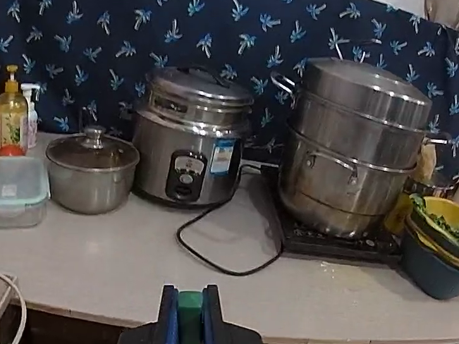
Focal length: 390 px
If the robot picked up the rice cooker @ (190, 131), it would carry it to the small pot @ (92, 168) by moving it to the left in the frame.
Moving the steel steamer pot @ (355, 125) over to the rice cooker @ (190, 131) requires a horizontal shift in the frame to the left.
